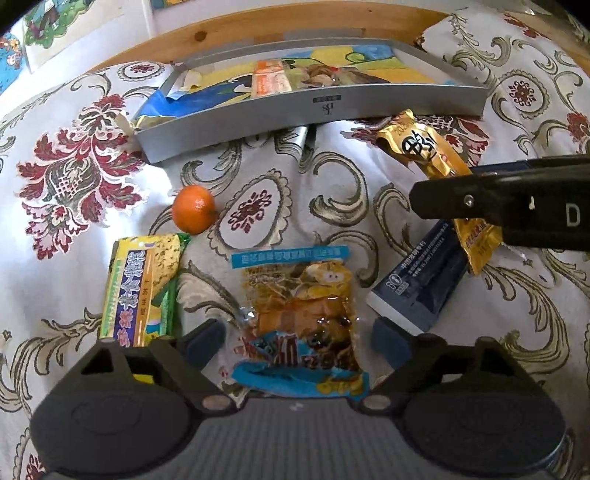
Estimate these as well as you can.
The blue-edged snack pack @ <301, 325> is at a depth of 14 centimeters.
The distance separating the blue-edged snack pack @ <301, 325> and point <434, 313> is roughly 8 centimeters.
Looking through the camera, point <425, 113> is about 22 centimeters away.
